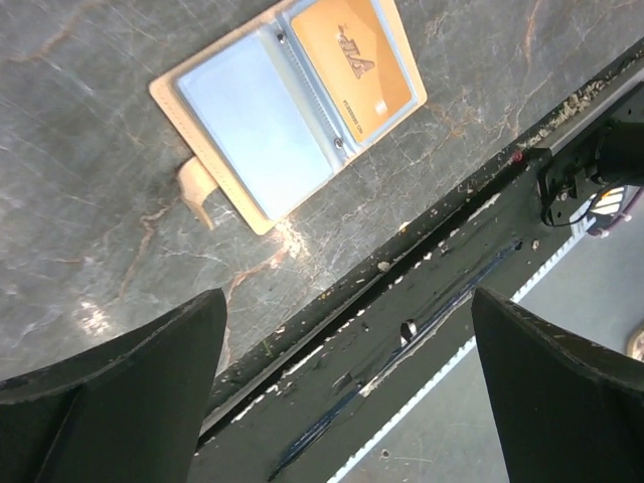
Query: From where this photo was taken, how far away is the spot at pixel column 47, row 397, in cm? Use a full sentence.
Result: In camera coordinates, the spot at pixel column 47, row 397 has a depth of 6.6 cm.
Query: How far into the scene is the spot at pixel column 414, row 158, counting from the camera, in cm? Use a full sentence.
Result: The camera is separated from the spot at pixel column 414, row 158 by 32.6 cm.
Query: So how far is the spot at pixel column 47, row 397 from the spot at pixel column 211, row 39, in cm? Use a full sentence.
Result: The direct distance between the spot at pixel column 47, row 397 and the spot at pixel column 211, row 39 works out to 21.7 cm.
